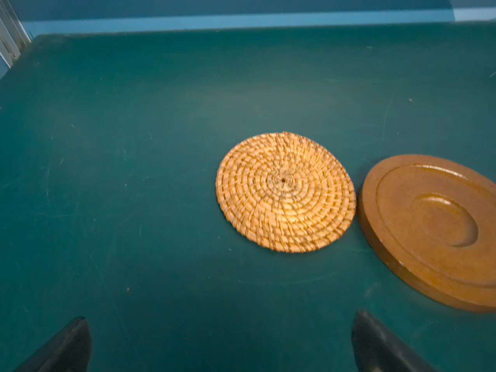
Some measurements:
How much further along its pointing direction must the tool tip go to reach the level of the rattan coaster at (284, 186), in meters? 0.113 meters.
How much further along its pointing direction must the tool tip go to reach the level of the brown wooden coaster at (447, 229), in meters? 0.078 meters.
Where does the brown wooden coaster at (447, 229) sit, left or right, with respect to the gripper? For the brown wooden coaster at (447, 229), it's right.
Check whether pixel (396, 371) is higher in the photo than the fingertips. No.
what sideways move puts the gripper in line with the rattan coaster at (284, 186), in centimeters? Probably 5.2 centimeters right.
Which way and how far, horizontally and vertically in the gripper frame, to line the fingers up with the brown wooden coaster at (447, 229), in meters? The gripper should go 0.156 meters right and 0.023 meters down.
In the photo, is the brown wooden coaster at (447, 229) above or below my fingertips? The brown wooden coaster at (447, 229) appears above the fingertips in the photo.
